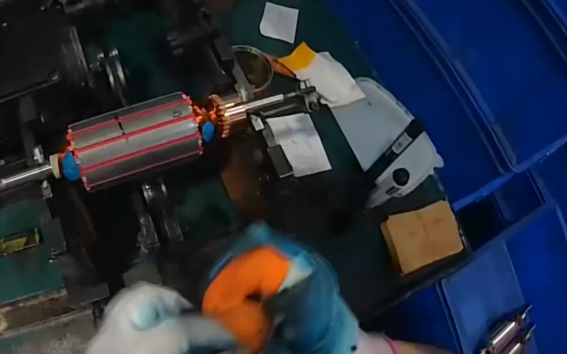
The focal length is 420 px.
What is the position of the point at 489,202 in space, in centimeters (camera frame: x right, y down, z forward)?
(57.6, 6.9, 104.8)

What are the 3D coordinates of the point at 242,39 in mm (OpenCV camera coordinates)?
(-51, -187, 542)

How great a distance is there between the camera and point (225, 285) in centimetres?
18.4

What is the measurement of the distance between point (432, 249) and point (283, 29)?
0.355 metres

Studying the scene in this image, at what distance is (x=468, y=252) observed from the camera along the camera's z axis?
0.498 m

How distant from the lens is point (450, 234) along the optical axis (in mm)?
486

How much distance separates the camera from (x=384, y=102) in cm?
53.2

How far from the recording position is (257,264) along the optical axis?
188 millimetres

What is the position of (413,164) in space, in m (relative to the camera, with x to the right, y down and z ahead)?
(0.168, -0.016, 0.513)

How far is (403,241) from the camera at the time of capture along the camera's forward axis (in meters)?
0.471

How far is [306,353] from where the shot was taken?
0.194 metres

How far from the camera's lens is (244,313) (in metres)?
0.187

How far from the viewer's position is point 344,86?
1.718 feet

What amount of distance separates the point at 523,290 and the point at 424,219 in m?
0.480
